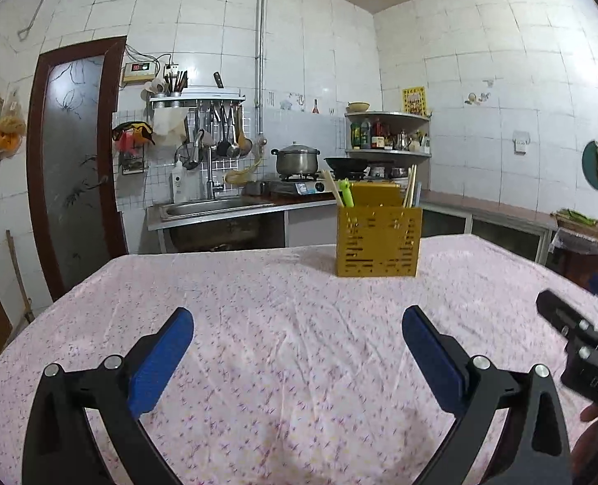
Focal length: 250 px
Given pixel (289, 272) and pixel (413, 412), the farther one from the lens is pixel (289, 272).
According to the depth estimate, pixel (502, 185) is 143.8 cm from the camera.
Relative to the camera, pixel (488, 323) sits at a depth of 27.3 cm.
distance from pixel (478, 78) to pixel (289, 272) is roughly 216.2 cm
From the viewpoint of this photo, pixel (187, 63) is 119.9 cm away.
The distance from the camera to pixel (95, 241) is 119.7 cm.
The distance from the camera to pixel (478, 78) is 131.6 cm.
